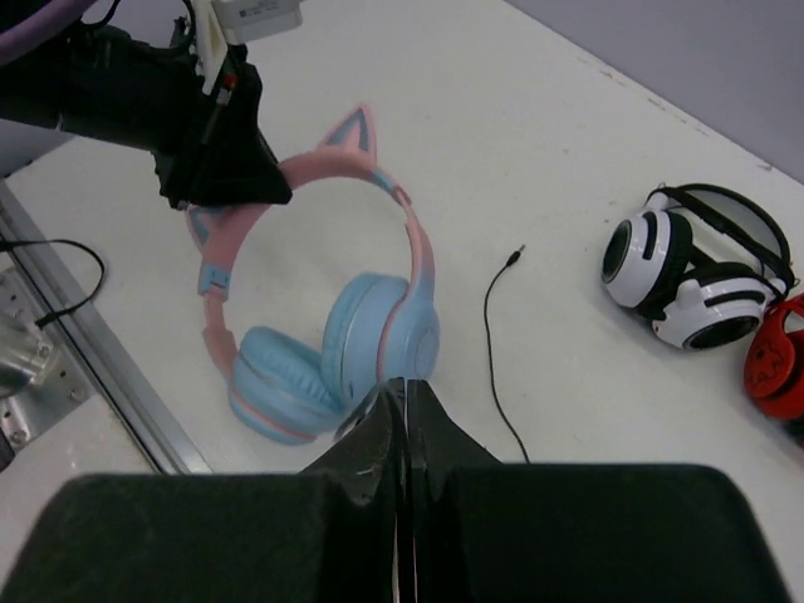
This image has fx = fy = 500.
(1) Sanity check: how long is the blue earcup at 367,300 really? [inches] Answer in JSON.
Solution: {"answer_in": 3.1}
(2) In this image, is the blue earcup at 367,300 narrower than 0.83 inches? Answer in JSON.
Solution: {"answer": false}
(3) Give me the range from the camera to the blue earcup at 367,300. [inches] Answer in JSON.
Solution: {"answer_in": 11.6}
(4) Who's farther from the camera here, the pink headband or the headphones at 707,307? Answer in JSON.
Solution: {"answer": "headphones"}
